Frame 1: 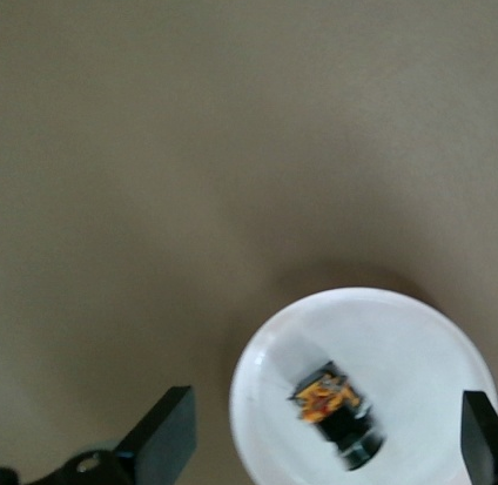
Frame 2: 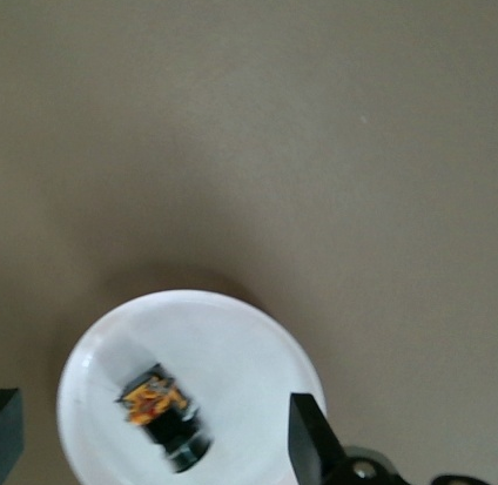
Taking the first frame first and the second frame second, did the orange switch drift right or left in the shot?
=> left
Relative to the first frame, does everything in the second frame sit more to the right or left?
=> left
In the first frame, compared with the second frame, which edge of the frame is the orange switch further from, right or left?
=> left
